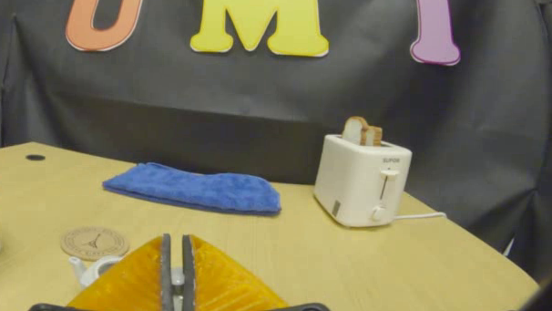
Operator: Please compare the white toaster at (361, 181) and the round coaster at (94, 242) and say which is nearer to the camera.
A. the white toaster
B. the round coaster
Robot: B
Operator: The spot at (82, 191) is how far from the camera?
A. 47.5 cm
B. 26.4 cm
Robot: A
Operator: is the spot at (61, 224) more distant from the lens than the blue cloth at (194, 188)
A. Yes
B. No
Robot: B
